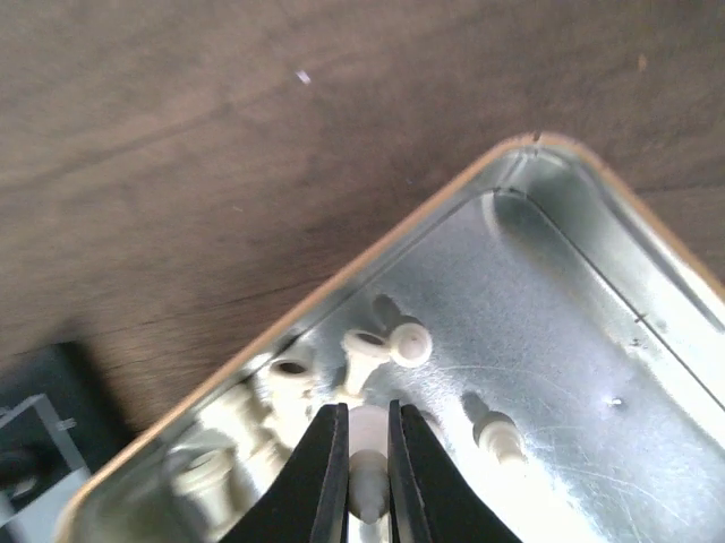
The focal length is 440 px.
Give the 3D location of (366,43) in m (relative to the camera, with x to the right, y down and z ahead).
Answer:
(0.003, -0.096, 0.185)

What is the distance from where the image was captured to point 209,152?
188mm

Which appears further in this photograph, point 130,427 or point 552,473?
point 130,427

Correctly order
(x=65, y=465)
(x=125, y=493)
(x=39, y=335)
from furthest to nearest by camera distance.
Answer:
(x=39, y=335)
(x=65, y=465)
(x=125, y=493)

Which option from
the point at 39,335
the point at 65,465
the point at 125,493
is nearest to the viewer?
the point at 125,493

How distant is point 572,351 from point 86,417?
7.19 inches

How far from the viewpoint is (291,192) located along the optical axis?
18.2 cm

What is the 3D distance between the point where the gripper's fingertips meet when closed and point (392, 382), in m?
0.071

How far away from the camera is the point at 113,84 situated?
0.197 metres

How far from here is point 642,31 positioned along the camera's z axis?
6.79 inches

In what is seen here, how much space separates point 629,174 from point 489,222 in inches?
2.24

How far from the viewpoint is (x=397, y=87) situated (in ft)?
0.595

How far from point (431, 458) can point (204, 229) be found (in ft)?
0.482

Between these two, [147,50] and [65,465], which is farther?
[147,50]

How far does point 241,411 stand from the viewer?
0.157m

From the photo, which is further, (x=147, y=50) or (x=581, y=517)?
(x=147, y=50)

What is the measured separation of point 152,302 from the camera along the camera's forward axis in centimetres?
18.4

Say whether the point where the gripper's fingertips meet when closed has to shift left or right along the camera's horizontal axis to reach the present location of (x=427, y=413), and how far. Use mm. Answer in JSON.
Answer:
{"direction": "right", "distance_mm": 23}

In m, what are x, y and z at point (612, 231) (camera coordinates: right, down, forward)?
(0.074, -0.012, 0.129)

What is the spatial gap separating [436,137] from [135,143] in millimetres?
130

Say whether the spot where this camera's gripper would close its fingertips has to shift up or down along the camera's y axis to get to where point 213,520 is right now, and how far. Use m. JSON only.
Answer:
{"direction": "down", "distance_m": 0.054}

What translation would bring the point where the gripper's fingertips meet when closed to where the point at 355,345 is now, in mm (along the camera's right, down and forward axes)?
(-3, -9, 56)

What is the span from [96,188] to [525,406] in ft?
0.649

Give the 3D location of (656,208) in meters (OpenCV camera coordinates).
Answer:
(0.112, -0.024, 0.165)

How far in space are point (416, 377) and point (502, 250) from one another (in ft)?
0.187

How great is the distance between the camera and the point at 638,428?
154mm

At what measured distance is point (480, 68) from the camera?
17.8cm
